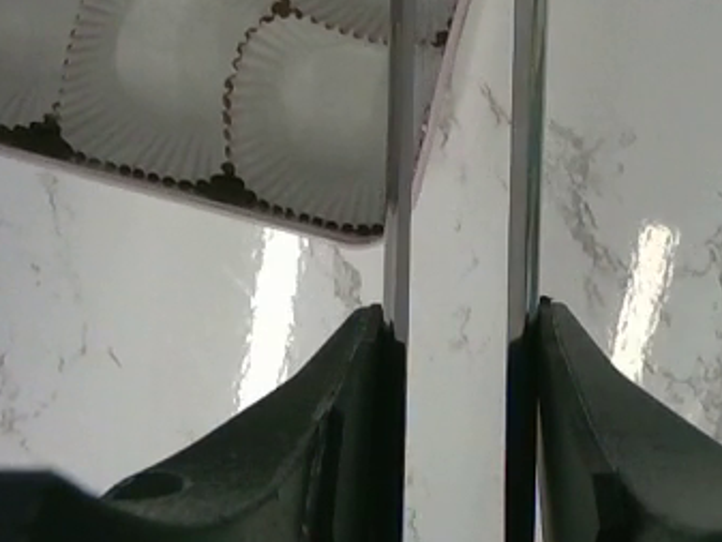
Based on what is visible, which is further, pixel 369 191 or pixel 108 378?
pixel 108 378

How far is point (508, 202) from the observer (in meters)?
0.317

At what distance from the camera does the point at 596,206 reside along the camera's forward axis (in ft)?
1.032

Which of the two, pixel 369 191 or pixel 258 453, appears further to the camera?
pixel 369 191

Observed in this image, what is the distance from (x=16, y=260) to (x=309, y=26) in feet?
0.501

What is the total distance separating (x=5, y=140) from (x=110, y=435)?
132 mm

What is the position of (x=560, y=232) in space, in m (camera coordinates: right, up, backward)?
(0.077, 0.015, -0.319)

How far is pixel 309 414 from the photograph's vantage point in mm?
96

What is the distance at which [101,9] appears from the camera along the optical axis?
0.281m

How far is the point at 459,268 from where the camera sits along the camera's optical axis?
12.87 inches

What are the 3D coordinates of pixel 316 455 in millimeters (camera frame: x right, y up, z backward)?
(-4, -18, -84)

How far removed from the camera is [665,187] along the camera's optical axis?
310mm

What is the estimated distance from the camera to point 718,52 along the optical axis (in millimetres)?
294

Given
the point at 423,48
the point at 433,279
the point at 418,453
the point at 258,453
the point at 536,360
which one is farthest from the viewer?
the point at 418,453

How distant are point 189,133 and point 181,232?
46mm

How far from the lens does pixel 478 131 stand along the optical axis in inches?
12.23

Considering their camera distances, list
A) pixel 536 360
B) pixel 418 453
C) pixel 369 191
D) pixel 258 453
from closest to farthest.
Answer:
1. pixel 258 453
2. pixel 536 360
3. pixel 369 191
4. pixel 418 453

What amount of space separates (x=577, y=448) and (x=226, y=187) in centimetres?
22.3

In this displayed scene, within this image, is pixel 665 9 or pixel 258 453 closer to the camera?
pixel 258 453

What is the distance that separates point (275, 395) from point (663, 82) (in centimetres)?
24.6

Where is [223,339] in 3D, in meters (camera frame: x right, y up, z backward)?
(-0.053, -0.027, -0.344)

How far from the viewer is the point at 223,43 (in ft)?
0.971

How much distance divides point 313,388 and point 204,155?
0.204 meters
